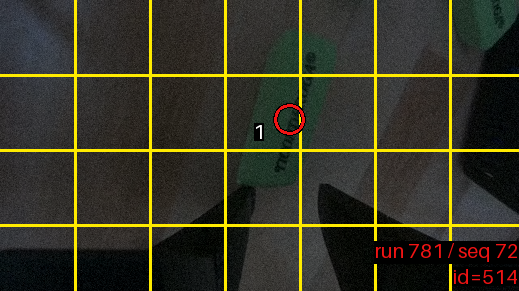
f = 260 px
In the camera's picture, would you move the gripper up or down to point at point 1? up
